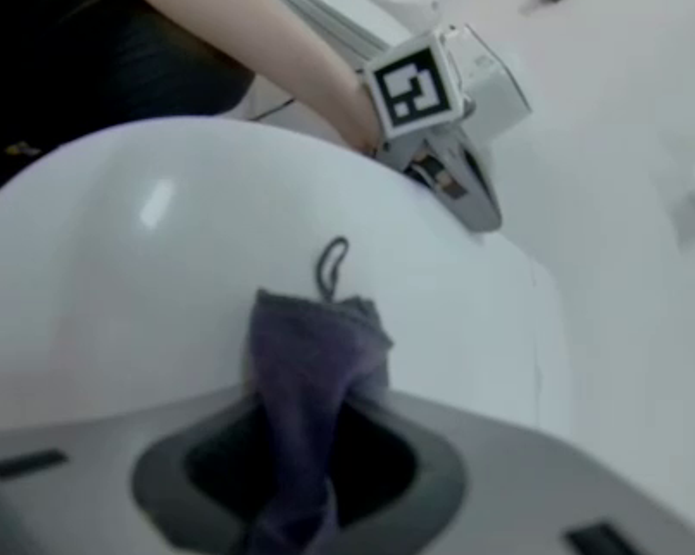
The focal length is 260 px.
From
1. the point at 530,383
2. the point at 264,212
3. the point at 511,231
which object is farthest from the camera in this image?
the point at 511,231

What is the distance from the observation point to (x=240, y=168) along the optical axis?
0.126m

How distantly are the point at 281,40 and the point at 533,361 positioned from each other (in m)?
0.439

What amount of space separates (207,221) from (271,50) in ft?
0.615

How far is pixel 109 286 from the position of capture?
0.078 meters

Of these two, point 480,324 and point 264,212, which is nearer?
point 264,212

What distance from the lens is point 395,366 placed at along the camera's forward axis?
0.522ft

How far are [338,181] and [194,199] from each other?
9.6cm

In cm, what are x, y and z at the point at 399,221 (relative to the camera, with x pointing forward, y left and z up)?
(19.8, -4.0, 4.2)

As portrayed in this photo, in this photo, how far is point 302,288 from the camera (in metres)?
0.133

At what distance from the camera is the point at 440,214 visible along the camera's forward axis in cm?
24.2

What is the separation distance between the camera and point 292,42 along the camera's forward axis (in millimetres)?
173

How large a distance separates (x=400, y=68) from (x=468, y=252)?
17.8cm

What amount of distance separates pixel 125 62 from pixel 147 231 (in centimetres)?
24.7

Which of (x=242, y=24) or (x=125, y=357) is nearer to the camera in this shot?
(x=125, y=357)

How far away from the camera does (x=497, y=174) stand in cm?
78.5

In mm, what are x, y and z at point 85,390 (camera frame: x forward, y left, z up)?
(64, 95, -46)

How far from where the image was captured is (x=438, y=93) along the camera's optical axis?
17.5cm

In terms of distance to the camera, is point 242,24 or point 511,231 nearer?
point 242,24

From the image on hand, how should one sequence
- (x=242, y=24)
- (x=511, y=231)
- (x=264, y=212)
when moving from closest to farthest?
(x=264, y=212), (x=242, y=24), (x=511, y=231)

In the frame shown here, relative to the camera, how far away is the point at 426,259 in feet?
0.681

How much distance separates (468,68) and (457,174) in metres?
0.587

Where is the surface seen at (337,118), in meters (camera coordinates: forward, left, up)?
(0.223, 0.006, 0.151)
